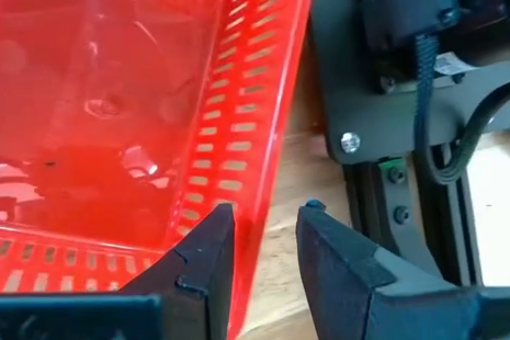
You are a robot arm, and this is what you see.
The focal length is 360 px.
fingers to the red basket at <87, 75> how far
9.9 centimetres
